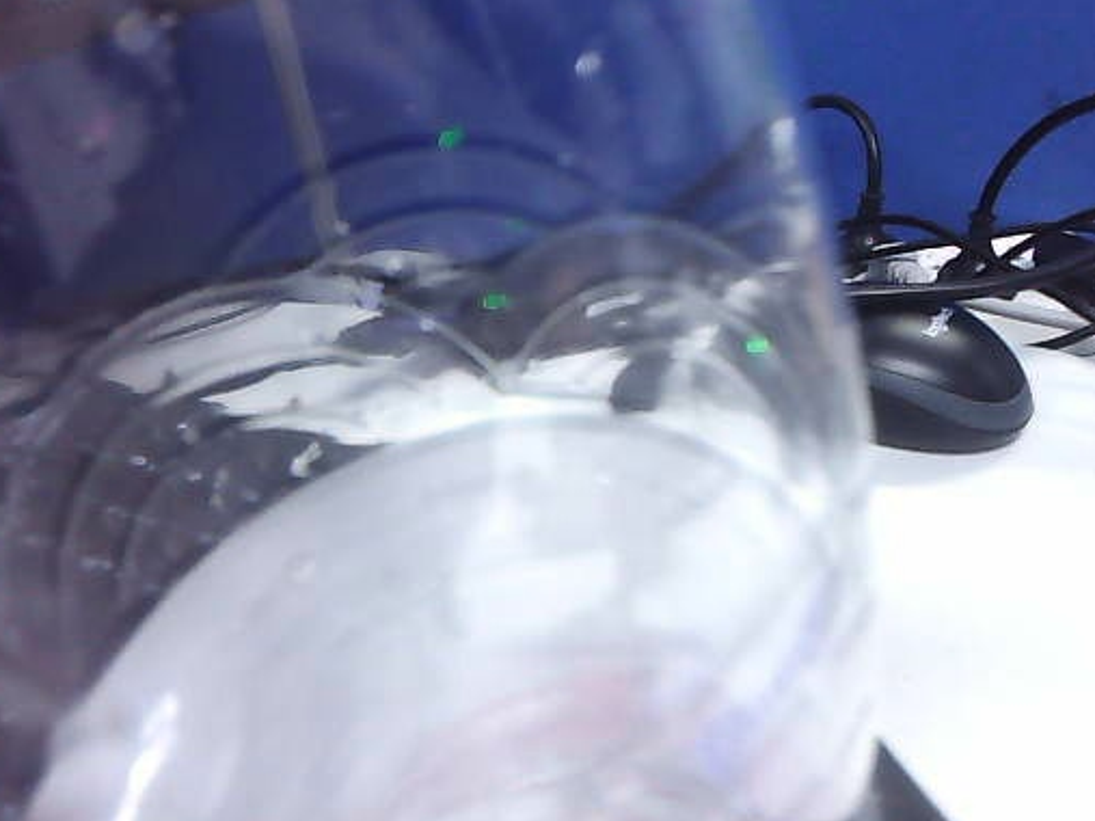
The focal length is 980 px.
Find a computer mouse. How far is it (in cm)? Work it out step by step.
Position in the image: (951, 387)
Edges: (936, 306), (959, 453)
Span in the image = √((959 − 936)² + (453 − 306)²) = 149 px
Physical span ≈ 4.4 cm
Depth = focal length × physical span ÷ span in the image = 980 × 4.4 ÷ 149 = 28.9 cm
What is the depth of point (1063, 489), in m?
0.28
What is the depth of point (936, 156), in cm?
48.2
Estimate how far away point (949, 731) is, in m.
0.21
